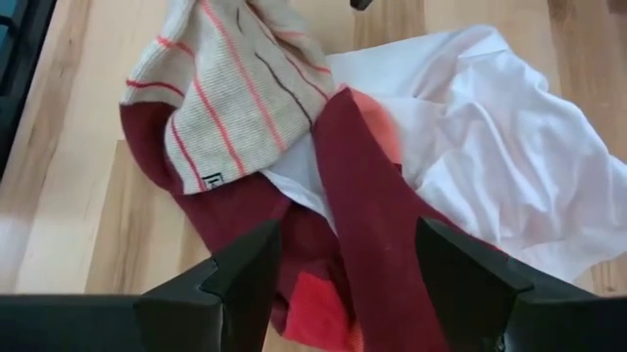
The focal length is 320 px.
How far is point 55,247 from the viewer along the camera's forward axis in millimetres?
160

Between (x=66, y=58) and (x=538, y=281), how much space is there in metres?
0.246

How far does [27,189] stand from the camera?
16.6 cm

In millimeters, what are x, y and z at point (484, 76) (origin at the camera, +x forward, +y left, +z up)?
(140, -74, 45)

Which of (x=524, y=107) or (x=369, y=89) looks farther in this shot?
(x=369, y=89)

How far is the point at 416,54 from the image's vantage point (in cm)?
19.6

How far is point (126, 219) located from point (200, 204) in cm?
4.4

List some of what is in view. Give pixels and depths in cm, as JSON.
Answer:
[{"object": "striped sock", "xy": [225, 88], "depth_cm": 12.9}, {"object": "white garment", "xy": [490, 167], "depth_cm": 14.3}, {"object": "maroon sock", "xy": [362, 225], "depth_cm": 14.0}]

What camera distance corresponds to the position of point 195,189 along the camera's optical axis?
5.67 inches

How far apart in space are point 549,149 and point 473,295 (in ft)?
0.298

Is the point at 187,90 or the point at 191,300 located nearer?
the point at 191,300

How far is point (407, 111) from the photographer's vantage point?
0.563 feet

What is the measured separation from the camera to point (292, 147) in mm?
152

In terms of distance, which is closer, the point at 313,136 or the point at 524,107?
the point at 524,107

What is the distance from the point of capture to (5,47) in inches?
7.23

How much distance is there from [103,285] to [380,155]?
5.94 inches

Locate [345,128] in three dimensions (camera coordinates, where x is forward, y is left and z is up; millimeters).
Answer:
(147, -13, 23)

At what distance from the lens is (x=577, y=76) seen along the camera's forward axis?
203mm
